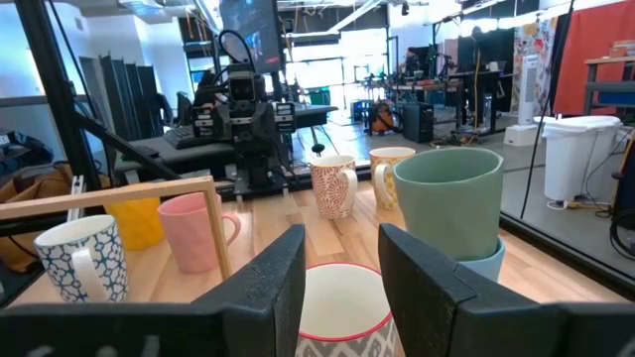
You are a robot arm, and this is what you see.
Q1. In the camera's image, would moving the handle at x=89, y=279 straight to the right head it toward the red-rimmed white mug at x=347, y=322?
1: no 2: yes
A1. 2

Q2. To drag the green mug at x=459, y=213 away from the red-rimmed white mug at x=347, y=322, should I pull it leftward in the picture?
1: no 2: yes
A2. 1

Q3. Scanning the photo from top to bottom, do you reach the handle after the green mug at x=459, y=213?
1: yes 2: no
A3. 1

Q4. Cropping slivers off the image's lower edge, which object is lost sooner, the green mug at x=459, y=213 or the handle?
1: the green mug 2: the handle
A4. 2

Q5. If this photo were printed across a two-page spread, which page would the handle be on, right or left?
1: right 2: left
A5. 2

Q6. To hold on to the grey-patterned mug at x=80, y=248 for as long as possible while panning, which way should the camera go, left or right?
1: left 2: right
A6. 1

